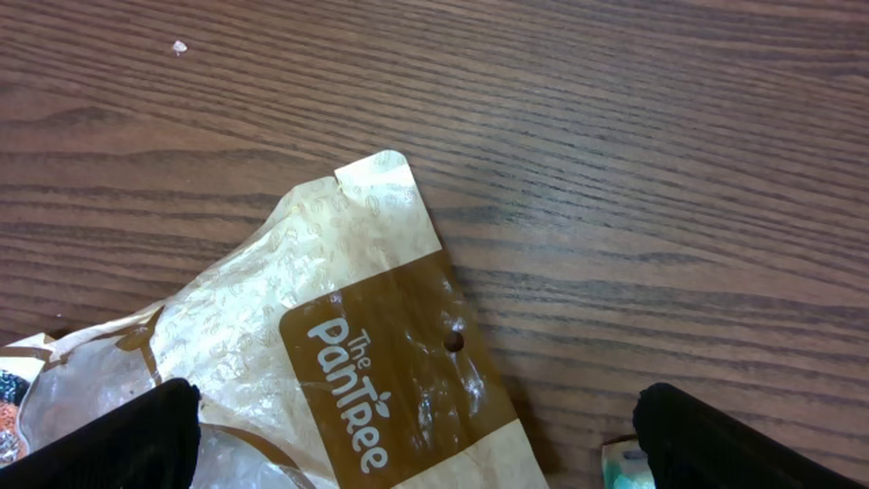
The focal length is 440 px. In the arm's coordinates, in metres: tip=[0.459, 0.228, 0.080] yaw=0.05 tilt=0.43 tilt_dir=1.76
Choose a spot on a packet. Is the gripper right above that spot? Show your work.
Packet: pixel (318, 333)
Spot straight below the gripper: (442, 338)
Offset right in the image ≈ -0.043 m
Offset up in the image ≈ 0.003 m
Image right, in the arm's axes = (cos(yaw), sin(yaw)) = (cos(0.05), sin(0.05)) = (0.999, 0.050)
Image up, in the arm's axes = (-sin(yaw), cos(yaw)) = (-0.050, 0.999)
Move = offset right × image right + offset up × image up = -0.043 × (0.999, 0.050) + 0.003 × (-0.050, 0.999) = (-0.043, 0.001) m
Goal = tip + move = (0.459, 0.228) + (-0.043, 0.001) = (0.416, 0.229) m
Distance to move = √((-0.043)² + 0.001²) = 0.043 m
Lined up (within 0.02 m)? 0.043 ≥ 0.02, so no
